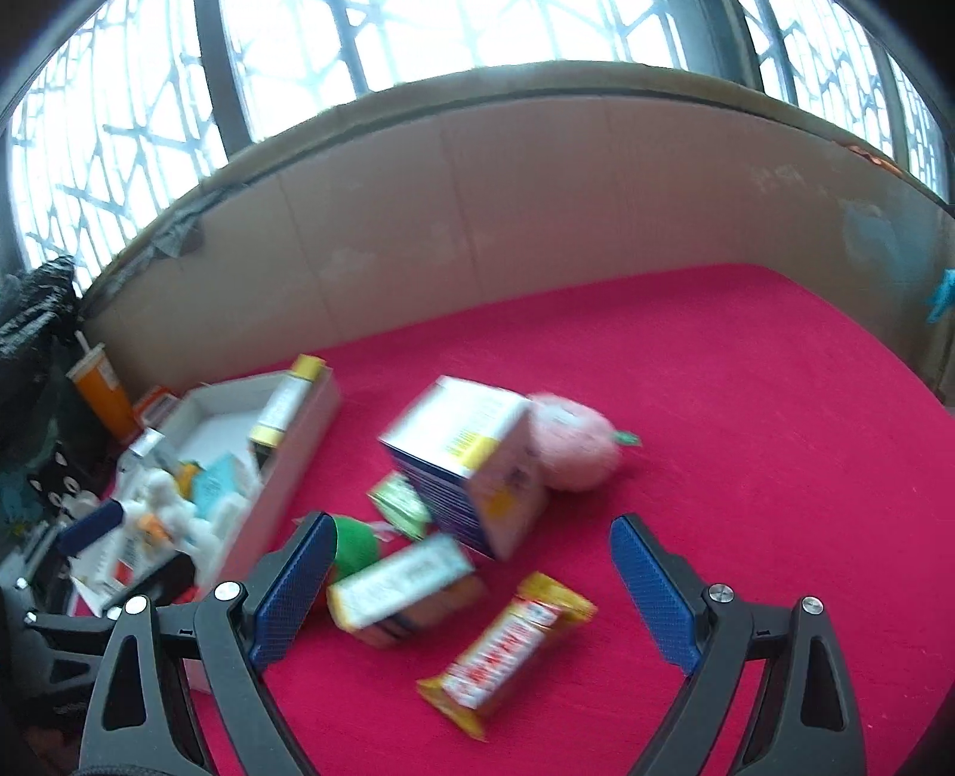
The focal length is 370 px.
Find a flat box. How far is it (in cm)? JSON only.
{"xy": [400, 585], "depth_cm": 15.1}
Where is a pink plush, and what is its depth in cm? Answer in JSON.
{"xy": [573, 442], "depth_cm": 18.8}
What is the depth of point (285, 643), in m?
0.066
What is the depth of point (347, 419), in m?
0.325
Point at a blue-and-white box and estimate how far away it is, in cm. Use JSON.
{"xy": [472, 460], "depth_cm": 14.2}
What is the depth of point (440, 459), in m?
0.147
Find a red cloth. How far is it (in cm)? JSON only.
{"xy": [746, 418], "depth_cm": 21.3}
